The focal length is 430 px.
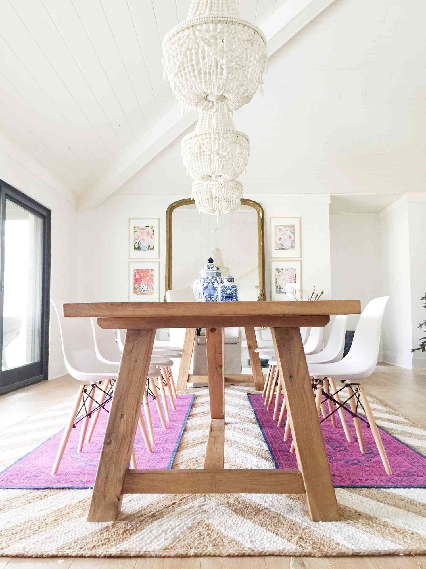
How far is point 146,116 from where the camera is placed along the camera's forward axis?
4438mm

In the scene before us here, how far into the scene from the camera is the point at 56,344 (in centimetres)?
503

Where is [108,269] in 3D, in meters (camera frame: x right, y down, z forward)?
(-1.43, -0.21, 5.87)

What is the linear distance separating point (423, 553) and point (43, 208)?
474 cm

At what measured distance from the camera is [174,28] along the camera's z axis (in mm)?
2105

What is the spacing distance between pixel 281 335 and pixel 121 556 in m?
0.80

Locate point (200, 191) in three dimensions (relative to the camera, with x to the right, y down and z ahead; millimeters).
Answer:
(-103, -788, 3648)

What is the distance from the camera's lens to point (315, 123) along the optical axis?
4734 millimetres

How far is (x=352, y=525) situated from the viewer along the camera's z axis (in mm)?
1296

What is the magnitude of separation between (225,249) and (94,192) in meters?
1.90

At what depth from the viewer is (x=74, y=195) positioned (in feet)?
18.7

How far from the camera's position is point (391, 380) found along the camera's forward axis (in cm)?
454

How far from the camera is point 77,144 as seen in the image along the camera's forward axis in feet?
14.8

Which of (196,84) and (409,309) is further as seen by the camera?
(409,309)

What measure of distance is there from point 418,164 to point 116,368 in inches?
194

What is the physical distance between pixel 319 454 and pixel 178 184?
489cm

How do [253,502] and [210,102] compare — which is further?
[210,102]

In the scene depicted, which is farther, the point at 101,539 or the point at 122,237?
the point at 122,237

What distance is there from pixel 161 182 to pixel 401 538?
516 cm

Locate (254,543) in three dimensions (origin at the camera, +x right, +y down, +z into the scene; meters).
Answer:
(0.12, 0.72, 1.19)

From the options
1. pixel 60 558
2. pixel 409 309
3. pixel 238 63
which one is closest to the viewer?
pixel 60 558

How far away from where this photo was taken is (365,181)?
5.79m

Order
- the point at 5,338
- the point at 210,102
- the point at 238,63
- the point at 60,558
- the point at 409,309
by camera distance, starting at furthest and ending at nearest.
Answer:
the point at 409,309
the point at 5,338
the point at 210,102
the point at 238,63
the point at 60,558
